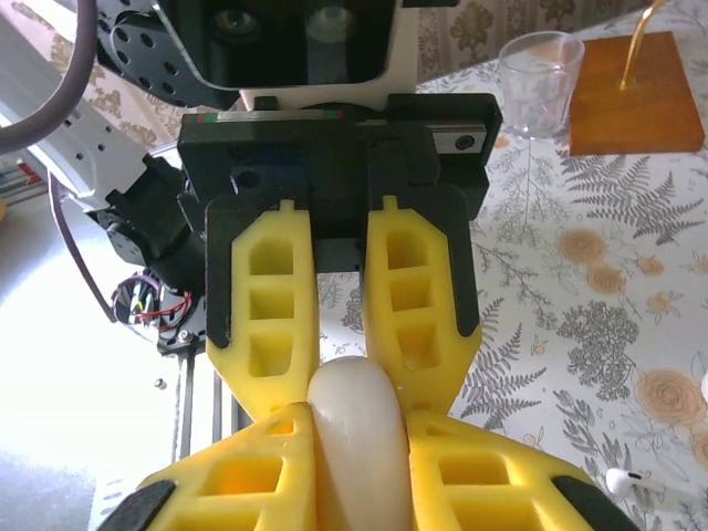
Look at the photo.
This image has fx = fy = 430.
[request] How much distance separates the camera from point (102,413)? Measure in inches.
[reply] About 16.6 inches.
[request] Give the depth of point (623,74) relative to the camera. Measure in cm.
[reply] About 50.8 centimetres from the camera.
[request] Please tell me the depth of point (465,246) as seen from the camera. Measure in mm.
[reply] Close to 109 millimetres.
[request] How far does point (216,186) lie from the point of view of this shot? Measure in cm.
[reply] Somewhere near 13.0 centimetres.
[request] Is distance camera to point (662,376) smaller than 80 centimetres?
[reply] yes
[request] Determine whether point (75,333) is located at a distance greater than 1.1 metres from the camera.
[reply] no
